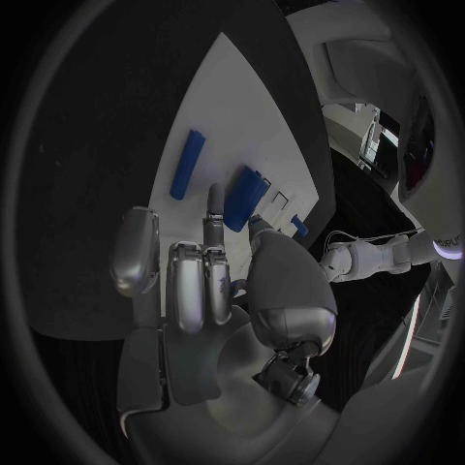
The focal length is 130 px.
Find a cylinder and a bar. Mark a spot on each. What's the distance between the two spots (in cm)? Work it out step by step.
Cylinder: at (242, 199), depth: about 14.1 cm
Bar: at (186, 176), depth: about 10.5 cm
Difference across the image: about 5.2 cm
Depth difference = 14.1 - 10.5 = 3.6 cm
Total distance = sqrt(difference across the image^2 + depth difference^2) = sqrt(5.2^2 + 3.6^2) = 6.3 cm
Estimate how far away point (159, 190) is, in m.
0.11
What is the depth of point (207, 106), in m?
0.09
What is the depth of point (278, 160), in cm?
16.8
